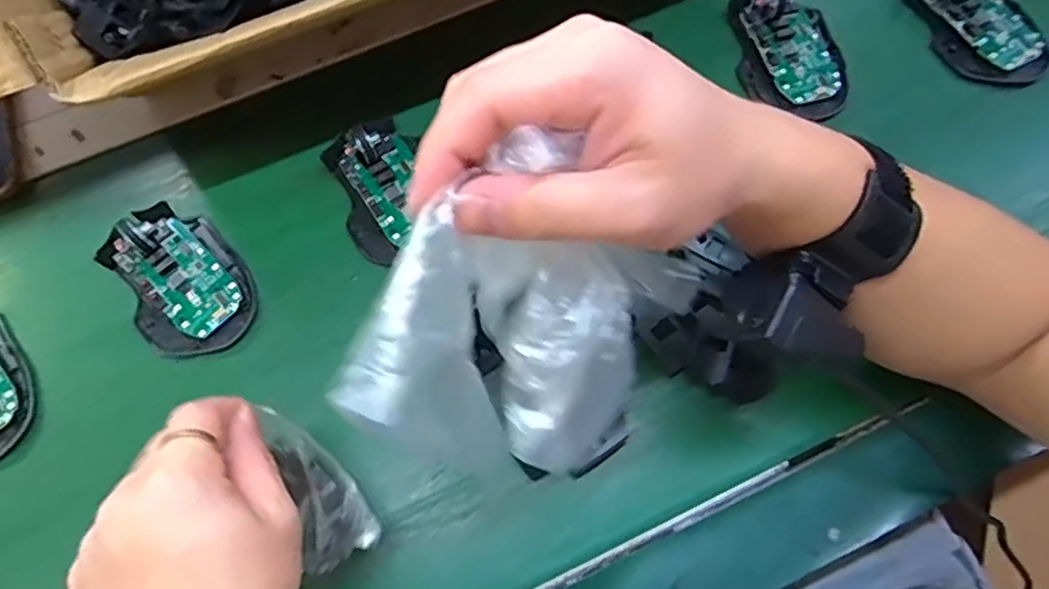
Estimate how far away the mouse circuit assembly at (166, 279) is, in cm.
43.4
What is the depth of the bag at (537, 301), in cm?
23.1
